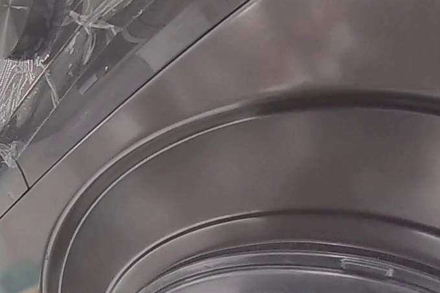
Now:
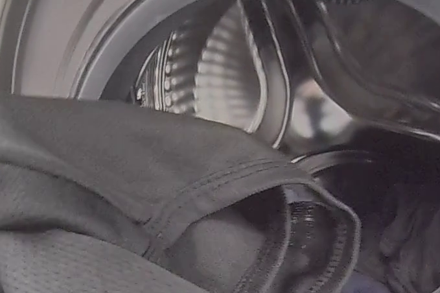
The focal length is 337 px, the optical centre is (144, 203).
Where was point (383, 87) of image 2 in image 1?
hidden
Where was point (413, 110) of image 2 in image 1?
hidden
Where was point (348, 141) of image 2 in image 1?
hidden
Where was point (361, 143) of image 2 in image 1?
hidden
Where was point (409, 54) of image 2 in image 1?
hidden
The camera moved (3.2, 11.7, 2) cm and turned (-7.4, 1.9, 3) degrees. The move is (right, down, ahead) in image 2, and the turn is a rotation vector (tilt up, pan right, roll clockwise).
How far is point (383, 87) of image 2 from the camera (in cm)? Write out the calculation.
Same point in image 1: hidden, so can't triangulate
Depth ≈ 32.6 cm
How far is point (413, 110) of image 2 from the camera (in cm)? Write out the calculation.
Same point in image 1: hidden, so can't triangulate
Depth ≈ 31.7 cm
